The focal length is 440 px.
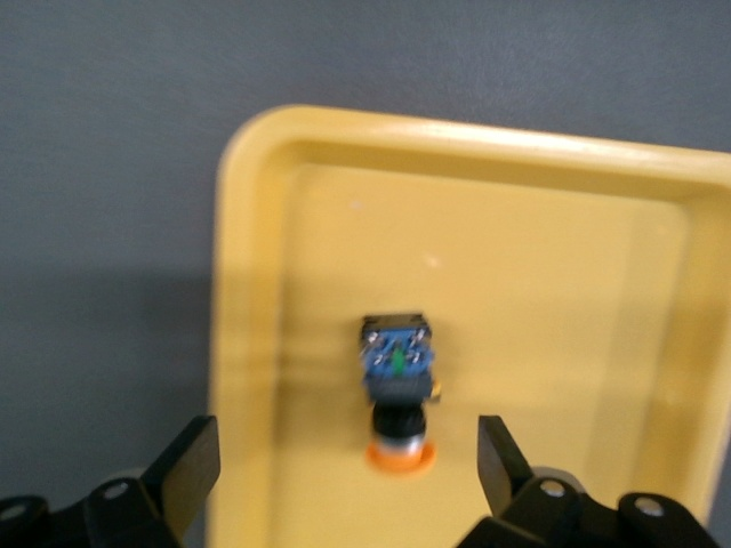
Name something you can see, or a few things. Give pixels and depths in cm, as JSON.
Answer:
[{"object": "yellow-capped button", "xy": [395, 389], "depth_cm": 21.2}]

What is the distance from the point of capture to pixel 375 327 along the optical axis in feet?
0.731

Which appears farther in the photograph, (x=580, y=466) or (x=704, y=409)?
(x=580, y=466)

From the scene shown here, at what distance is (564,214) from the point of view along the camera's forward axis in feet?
0.768

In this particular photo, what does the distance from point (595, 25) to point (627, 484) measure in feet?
0.852

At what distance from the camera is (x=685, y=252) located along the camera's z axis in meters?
0.238

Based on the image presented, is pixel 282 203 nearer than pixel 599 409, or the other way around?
pixel 282 203

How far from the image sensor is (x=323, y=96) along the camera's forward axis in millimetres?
223

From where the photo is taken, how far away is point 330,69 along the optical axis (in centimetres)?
22.0

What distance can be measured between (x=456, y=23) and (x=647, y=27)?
9.6 cm

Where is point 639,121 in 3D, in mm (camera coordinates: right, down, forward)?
(141, -80, 228)

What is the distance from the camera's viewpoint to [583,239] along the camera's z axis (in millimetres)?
237

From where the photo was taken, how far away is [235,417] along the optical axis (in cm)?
22.2

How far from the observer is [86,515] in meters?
0.097

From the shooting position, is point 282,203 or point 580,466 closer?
point 282,203

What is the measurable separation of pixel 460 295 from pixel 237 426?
0.444 ft

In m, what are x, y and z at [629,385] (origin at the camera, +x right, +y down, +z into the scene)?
(0.151, 0.063, 0.253)

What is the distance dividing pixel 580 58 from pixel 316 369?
21.3 centimetres
